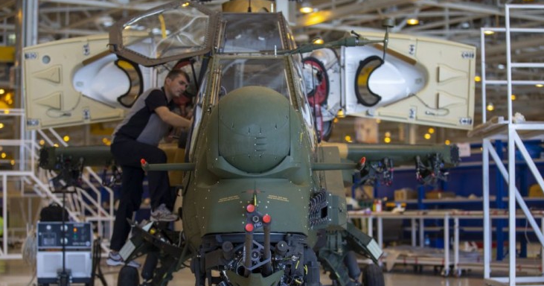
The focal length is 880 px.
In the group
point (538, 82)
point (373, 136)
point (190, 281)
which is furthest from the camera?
point (373, 136)

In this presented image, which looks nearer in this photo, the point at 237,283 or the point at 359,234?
the point at 237,283

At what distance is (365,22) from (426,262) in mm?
17557

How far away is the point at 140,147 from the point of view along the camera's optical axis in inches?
324

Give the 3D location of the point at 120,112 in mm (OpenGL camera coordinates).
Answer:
(-1818, 361, -10498)

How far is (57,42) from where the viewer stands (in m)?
10.6

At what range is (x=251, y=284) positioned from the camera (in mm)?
5441

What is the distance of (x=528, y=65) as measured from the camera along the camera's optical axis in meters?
9.82

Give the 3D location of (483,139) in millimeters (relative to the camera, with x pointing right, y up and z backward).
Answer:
(2701, 43, -11207)

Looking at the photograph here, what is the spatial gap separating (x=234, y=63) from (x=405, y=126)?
30.7 m

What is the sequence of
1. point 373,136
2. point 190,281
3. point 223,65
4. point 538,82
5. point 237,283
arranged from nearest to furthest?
1. point 237,283
2. point 223,65
3. point 538,82
4. point 190,281
5. point 373,136

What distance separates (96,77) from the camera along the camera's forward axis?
10.6 meters

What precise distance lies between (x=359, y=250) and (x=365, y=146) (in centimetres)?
134

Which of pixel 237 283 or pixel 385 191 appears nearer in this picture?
pixel 237 283

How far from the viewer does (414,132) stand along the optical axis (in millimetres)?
34445

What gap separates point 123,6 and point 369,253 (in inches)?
686

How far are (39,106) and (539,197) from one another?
10074 mm

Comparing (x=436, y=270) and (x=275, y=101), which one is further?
(x=436, y=270)

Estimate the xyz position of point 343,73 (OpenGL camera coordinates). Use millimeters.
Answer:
(823, 802, -10103)

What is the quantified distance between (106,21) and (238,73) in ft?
68.7

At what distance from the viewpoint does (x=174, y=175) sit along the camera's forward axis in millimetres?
8257

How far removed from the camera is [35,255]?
13.5 meters

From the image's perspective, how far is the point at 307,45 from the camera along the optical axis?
285 inches
